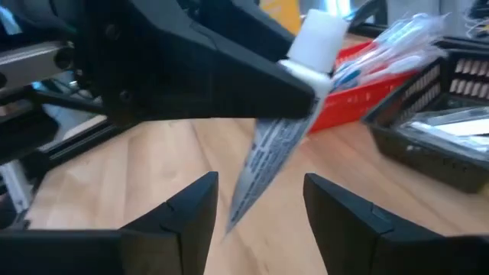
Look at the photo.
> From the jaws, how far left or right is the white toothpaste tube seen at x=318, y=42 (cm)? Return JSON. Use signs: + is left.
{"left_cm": -1.7}
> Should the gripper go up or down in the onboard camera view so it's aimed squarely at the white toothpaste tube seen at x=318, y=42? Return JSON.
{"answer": "up"}
